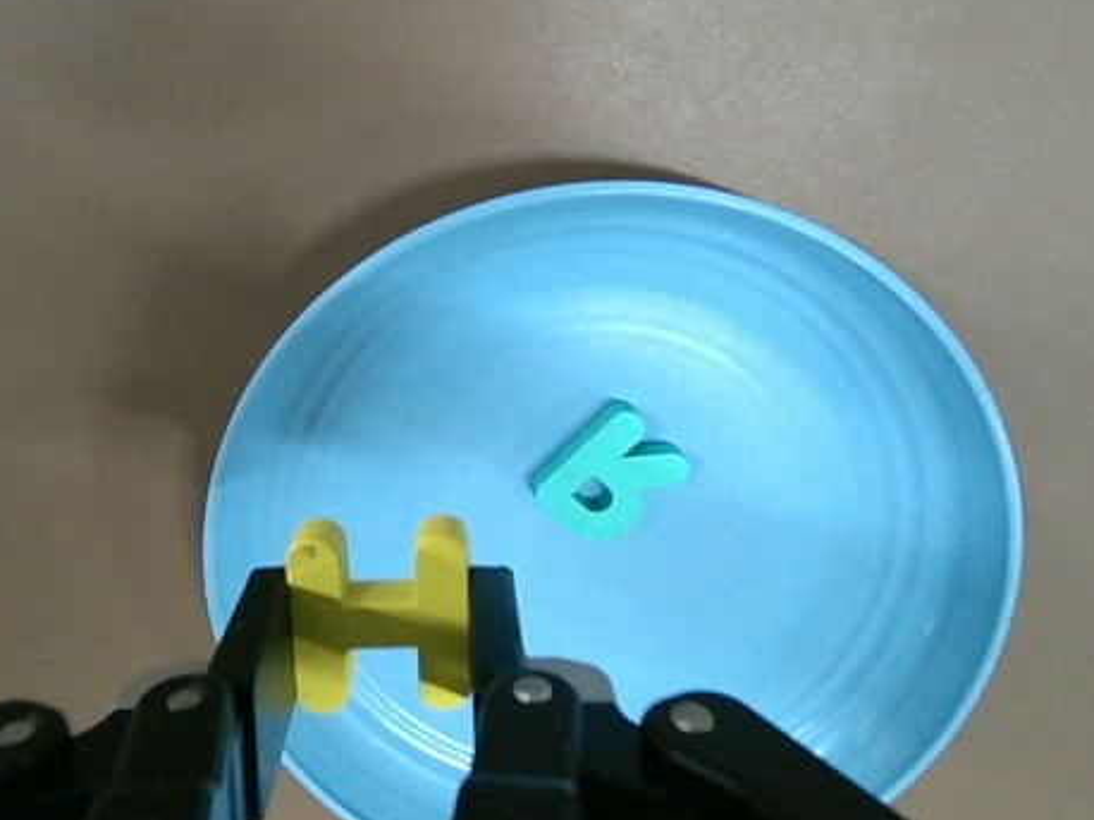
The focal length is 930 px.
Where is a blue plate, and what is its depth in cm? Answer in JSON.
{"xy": [827, 570], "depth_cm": 24.3}
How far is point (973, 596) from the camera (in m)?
0.226
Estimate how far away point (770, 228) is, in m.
0.202
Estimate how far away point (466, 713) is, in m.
0.255
